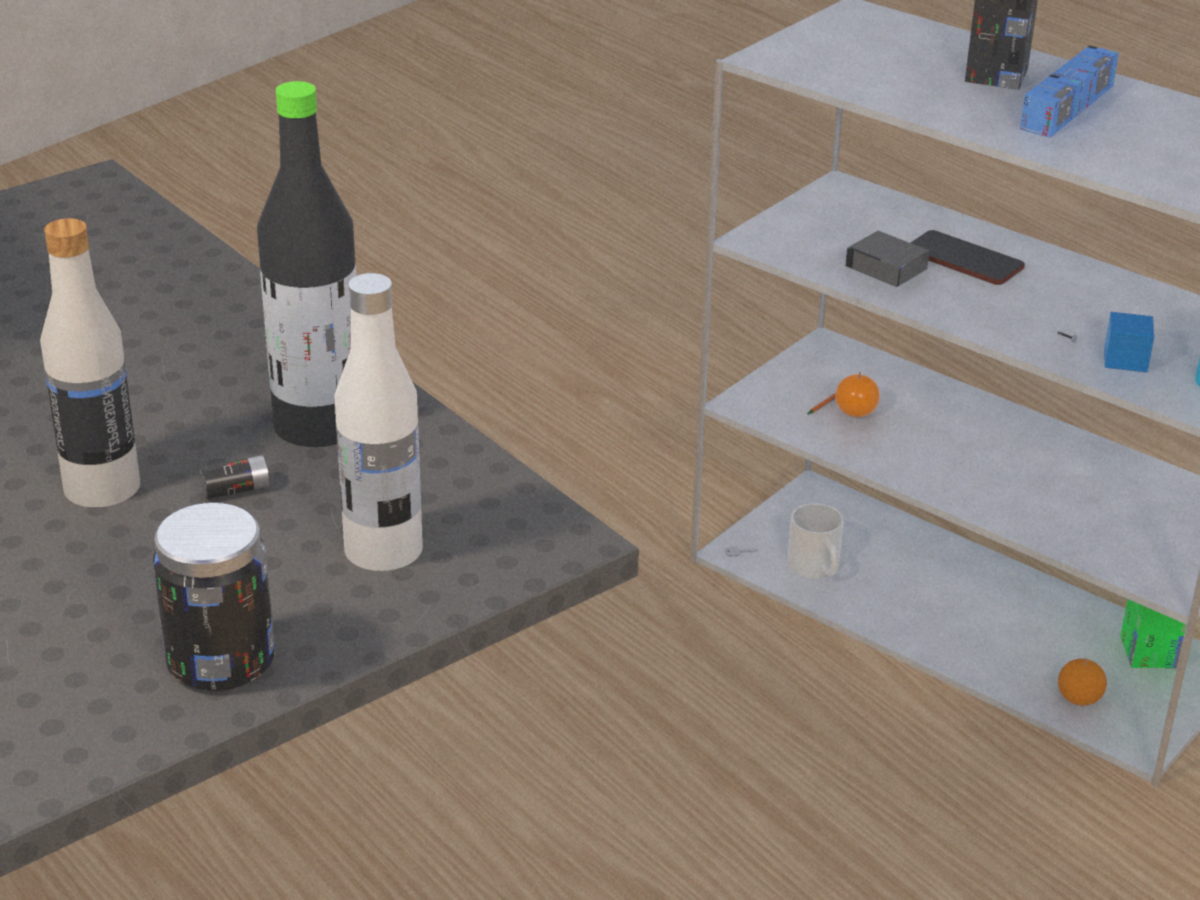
- I'm wondering how far the jar near (213, 596) is from the battery near (234, 477). Round it.
- around 25 cm
- what is distance of the jar near (213, 596) to the camera
Round it.
- around 137 cm
- what depth is the battery near (234, 477) at
Round it.
- around 160 cm
- Tell me how far into the scene the bottle near (86, 377) sits, measured from the camera. Round it.
- around 154 cm
- Depth estimate for the spot at pixel (278, 318), please. Round it.
- around 162 cm
